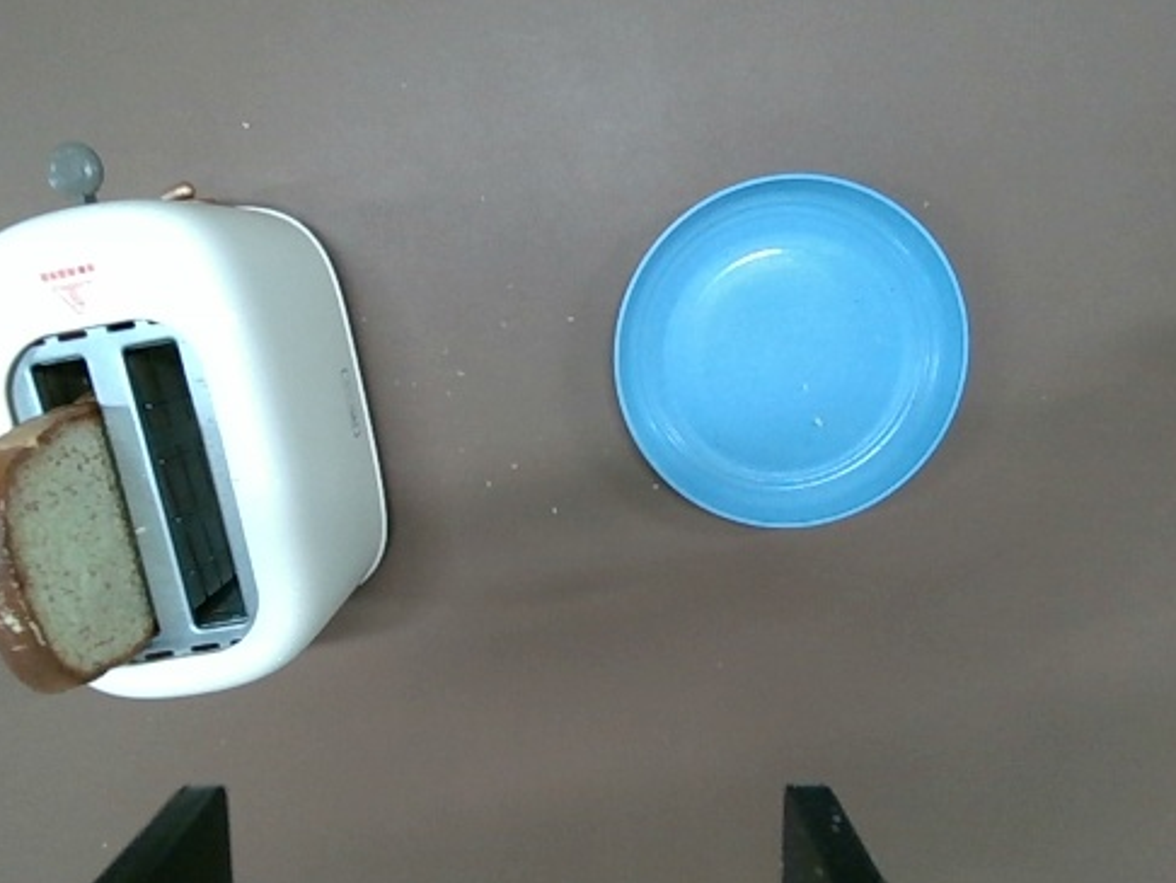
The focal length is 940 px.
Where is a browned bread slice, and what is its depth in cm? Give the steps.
Location: (47, 543)
Opposite edges: (15, 430), (84, 679)
Apparent size = √((84 − 15)² + (679 − 430)²) = 258 px
Physical size ≈ 10.2 cm
Depth = focal length × physical size / apparent size = 940 × 10.2 / 258 = 37.2 cm
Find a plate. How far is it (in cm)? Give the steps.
Location: (794, 325)
Opposite edges: (615, 350), (966, 350)
Apparent size = 966 − 615 = 351 px
Physical size ≈ 19.7 cm
Depth = focal length × physical size / apparent size = 940 × 19.7 / 351 = 52.8 cm
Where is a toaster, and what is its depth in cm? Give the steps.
Location: (192, 313)
Opposite edges: (120, 201), (241, 683)
Apparent size = √((241 − 120)² + (683 − 201)²) = 497 px
Physical size ≈ 21.5 cm
Depth = focal length × physical size / apparent size = 940 × 21.5 / 497 = 40.7 cm
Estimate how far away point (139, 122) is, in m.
0.53
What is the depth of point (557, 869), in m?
0.62
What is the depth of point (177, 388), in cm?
42.5
